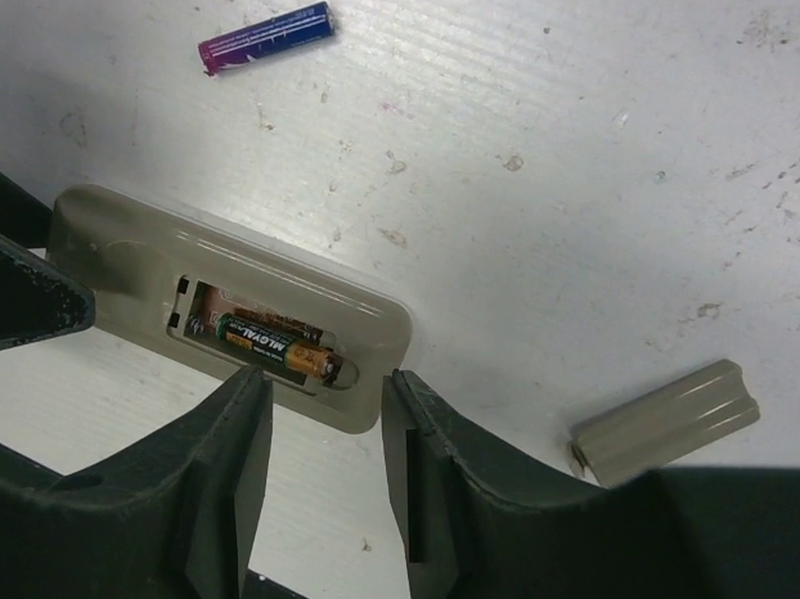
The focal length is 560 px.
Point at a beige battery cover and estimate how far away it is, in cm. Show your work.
Pixel: (668, 420)
Edge pixels: (578, 463), (745, 388)
Size in the image = sqrt((745 - 578)^2 + (463 - 388)^2) = 183 px
True size ≈ 5.7 cm
Depth = focal length * true size / size in the image = 560 * 5.7 / 183 = 17.4 cm
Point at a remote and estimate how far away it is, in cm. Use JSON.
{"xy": [117, 251], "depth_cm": 18.9}
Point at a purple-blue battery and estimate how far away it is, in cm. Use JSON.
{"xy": [265, 36], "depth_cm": 17.2}
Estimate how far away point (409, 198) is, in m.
0.186
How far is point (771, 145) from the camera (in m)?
0.161
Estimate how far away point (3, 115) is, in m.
0.206
